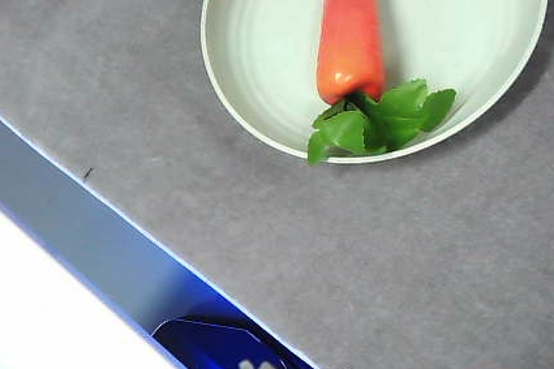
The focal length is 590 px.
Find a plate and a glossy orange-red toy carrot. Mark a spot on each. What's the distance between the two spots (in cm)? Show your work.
Plate: pixel (462, 20), depth ≈ 35.2 cm
Glossy orange-red toy carrot: pixel (348, 65), depth ≈ 32.5 cm
Difference in the image plane ≈ 8.0 cm
Depth difference = 35.2 - 32.5 = 2.7 cm
Distance = √(difference in the image plane² + depth difference²) = √(8.0² + 2.7²) = 8.4 cm
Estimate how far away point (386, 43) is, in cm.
36.6
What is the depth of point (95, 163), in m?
0.402
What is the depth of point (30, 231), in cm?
41.4
